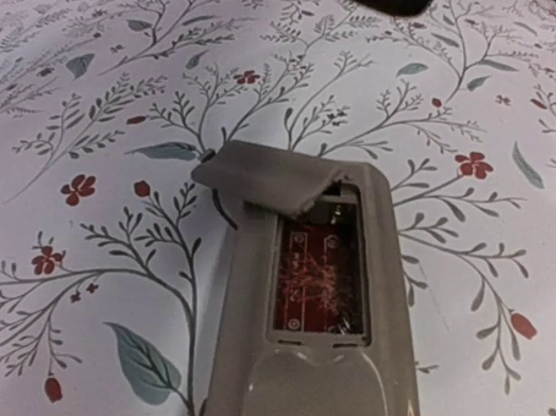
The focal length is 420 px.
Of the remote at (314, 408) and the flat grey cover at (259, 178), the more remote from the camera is the flat grey cover.
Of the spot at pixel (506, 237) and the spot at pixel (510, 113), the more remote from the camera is the spot at pixel (510, 113).
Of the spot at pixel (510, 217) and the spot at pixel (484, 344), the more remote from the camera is the spot at pixel (510, 217).
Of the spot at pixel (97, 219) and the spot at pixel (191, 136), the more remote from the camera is the spot at pixel (191, 136).
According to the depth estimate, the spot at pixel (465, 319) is 4.7 inches from the camera.
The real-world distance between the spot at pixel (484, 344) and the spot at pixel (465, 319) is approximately 0.4 inches.
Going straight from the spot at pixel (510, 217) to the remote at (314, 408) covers 4.6 inches.
